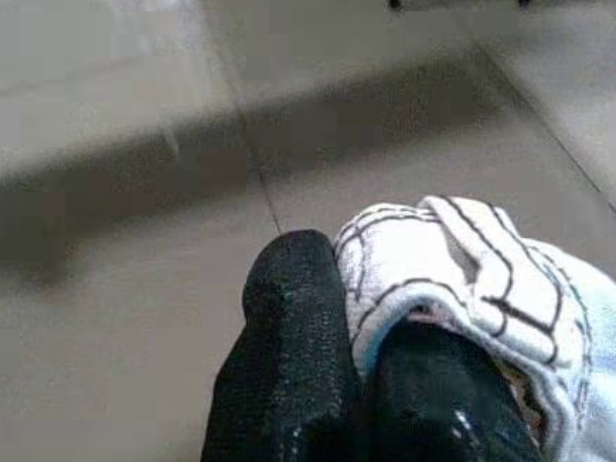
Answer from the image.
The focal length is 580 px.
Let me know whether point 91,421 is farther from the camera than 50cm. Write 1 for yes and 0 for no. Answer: 1
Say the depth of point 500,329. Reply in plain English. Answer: Close to 6.7cm.
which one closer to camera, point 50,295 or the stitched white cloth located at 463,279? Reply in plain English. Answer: The stitched white cloth located at 463,279.
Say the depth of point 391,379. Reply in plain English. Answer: Looks like 6.2cm.
